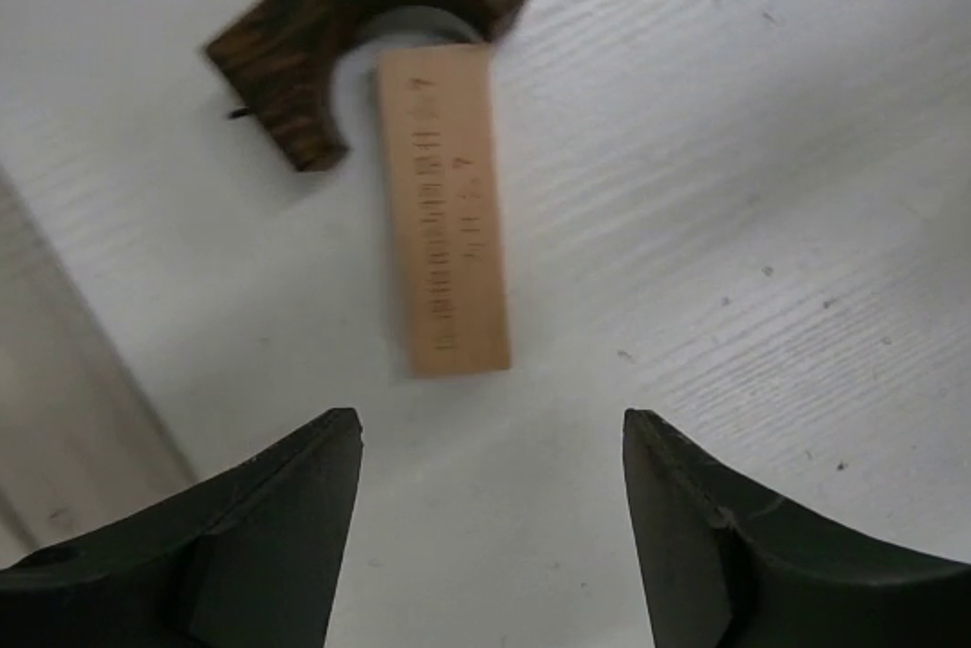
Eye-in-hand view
How far forward is the light-tan wood block @ (434, 89), measured from the fingertips along where the gripper points?

5.9 centimeters

State the lateral offset of the light-tan wood block @ (434, 89) with respect to the gripper tips.

left: 1.1 centimeters

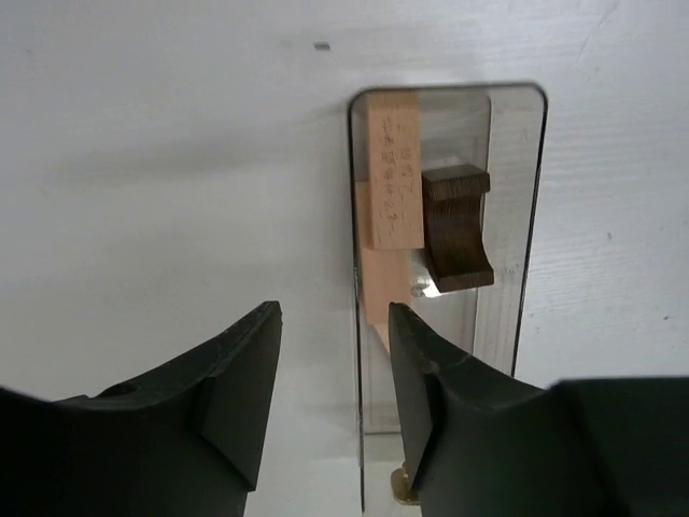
How far forward is the light-tan wood block @ (393, 117), measured from the fingertips along where the gripper points?

9.2 centimeters

State the lateral offset of the light-tan wood block @ (393, 117) with respect to the gripper tips.

right: 2.7 centimeters

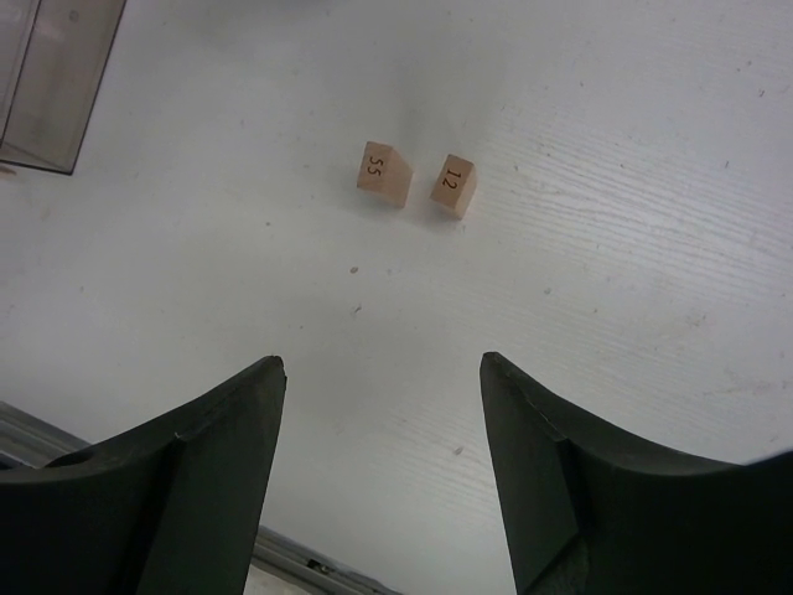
How far forward is the block @ (387, 174), measured from the fingertips along where the gripper points?

13.3 centimeters

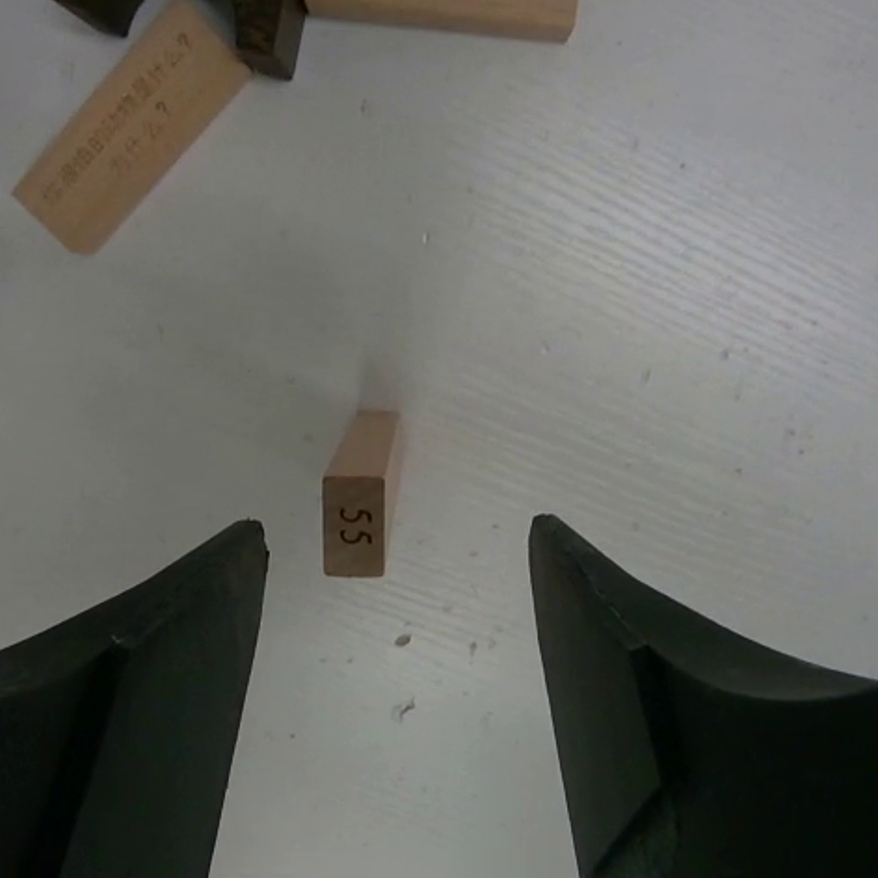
How far forward is the block @ (367, 464), measured from the fingertips along where the gripper points?

2.7 centimeters

